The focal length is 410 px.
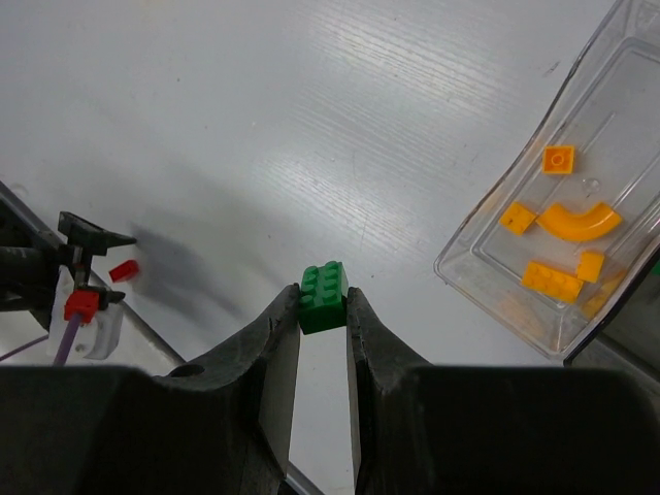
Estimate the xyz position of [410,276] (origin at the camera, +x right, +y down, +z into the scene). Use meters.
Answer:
(0.054, 0.023, 0.304)

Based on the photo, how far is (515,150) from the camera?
0.255m

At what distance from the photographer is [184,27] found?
38.1 centimetres

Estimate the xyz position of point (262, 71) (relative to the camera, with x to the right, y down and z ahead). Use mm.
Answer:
(-65, -148, 344)

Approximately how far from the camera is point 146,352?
19.16 inches

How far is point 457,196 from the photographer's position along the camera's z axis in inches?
10.93

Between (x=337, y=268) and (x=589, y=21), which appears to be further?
(x=589, y=21)

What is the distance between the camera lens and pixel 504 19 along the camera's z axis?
0.246m

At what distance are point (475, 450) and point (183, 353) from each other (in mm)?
480

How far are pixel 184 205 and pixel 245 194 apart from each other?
8.8cm

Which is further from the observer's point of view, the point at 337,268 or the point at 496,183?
the point at 496,183

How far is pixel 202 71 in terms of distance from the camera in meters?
0.378

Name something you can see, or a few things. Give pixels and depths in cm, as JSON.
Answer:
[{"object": "green lego", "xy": [323, 297], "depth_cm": 13.0}]

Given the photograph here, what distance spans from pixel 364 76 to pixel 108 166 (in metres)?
0.343

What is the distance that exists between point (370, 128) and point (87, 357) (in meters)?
0.282

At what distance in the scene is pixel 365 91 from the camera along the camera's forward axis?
29.9 cm

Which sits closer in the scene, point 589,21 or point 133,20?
point 589,21

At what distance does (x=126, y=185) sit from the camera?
0.465 m
